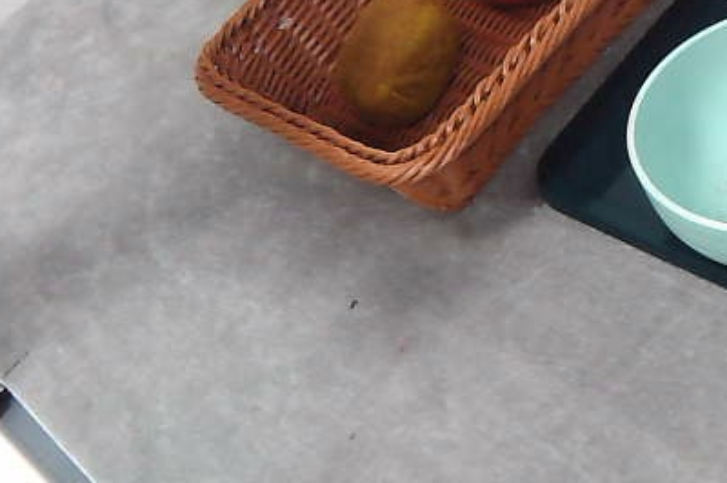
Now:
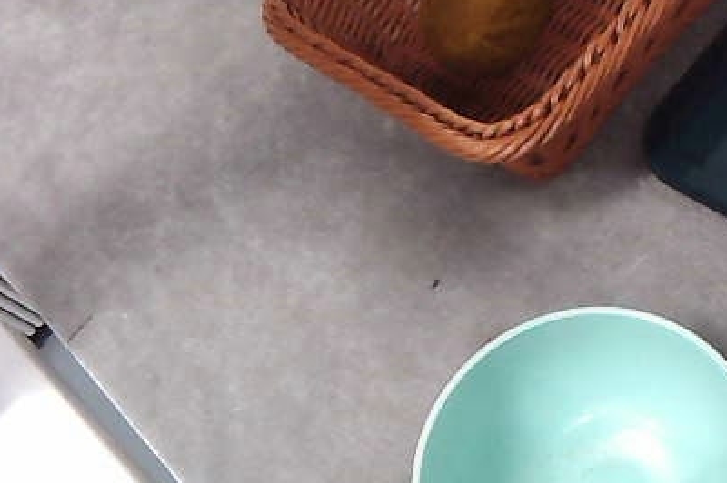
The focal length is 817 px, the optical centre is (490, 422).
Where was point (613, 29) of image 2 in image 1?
[498, 73]
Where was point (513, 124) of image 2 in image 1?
[413, 150]
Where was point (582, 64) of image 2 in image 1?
[472, 101]
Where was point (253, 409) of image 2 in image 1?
[180, 425]
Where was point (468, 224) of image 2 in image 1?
[383, 252]
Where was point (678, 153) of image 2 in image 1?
[566, 183]
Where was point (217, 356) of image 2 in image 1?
[147, 380]
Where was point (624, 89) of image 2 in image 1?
[517, 132]
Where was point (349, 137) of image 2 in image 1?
[277, 184]
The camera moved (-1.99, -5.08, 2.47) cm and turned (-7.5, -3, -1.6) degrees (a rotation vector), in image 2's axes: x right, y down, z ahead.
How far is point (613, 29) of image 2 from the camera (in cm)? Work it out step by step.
In image 1: (498, 73)
Lens distortion: small
Without the rotation = (498, 73) rotated by (7.5, 3, 1.6) degrees = (555, -62)
Parallax in y = -62 - 29 = -91 px
Pixels from centre = -62 - 422 = -484 px
Depth = (focal length · move down - pixels from centre · move ahead) / parallax = (817 · (-5.08) - (-484) · 2.47) / (-91) = (-4150.36 - (-1195.48)) / (-91) = -2954.88 / (-91) = 32.5 cm
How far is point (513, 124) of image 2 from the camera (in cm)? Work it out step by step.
In image 1: (413, 150)
Lens distortion: small
Without the rotation = (413, 150) rotated by (7.5, 3, 1.6) degrees = (463, 25)
Parallax in y = 25 - 124 = -99 px
Pixels from centre = 25 - 422 = -397 px
Depth = (focal length · move down - pixels from centre · move ahead) / parallax = (817 · (-5.08) - (-397) · 2.47) / (-99) = (-4150.36 - (-980.59)) / (-99) = -3169.77 / (-99) = 32.0 cm
